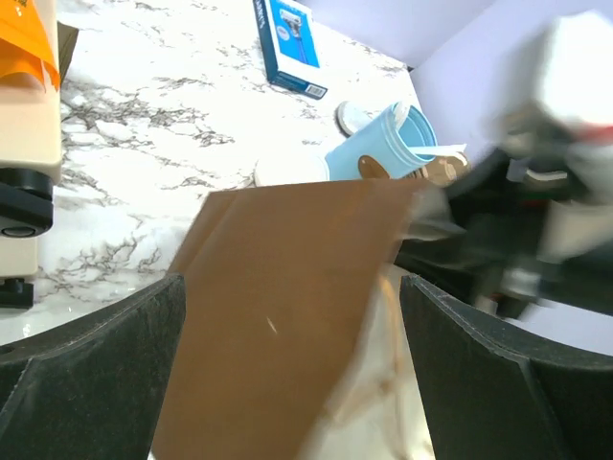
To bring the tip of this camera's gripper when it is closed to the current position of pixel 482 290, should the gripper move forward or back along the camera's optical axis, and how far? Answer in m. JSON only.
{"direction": "forward", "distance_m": 0.055}

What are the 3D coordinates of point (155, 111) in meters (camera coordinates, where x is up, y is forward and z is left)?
(0.160, 0.485, 0.200)

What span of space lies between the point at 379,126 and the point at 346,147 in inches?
3.01

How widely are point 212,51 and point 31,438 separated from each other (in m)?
0.615

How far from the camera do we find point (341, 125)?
2.314ft

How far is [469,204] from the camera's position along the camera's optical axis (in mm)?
206

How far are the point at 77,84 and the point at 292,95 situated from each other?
0.341 metres

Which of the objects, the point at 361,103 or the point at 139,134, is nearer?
the point at 139,134

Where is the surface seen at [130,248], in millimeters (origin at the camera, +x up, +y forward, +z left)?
(-15, 409, 195)

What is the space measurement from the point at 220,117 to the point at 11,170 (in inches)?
15.94

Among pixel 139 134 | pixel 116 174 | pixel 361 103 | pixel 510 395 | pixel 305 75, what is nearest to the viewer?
pixel 510 395

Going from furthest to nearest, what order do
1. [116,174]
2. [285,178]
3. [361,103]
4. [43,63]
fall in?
[361,103], [285,178], [116,174], [43,63]

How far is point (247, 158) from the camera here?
55.1 centimetres

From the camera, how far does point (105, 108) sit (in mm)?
445

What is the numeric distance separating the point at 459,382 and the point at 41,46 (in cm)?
20.3

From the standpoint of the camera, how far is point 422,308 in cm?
12.1

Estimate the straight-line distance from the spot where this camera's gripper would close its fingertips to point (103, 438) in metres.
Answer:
0.080

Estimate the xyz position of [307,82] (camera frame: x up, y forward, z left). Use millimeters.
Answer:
(265, 653, 2)

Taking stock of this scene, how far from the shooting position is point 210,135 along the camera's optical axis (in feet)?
1.722

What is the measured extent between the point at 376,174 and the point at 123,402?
52.4 cm

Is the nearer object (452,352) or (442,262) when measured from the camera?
(452,352)

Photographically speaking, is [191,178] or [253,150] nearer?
[191,178]

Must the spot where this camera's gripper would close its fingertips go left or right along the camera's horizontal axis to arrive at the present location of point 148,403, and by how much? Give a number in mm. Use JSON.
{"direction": "left", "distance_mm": 43}

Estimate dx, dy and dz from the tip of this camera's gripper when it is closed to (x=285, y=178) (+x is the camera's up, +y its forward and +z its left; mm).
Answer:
(98, 386, 27)

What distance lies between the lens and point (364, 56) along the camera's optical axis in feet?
2.836

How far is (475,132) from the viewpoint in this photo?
0.889 m

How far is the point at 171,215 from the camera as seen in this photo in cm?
45.1
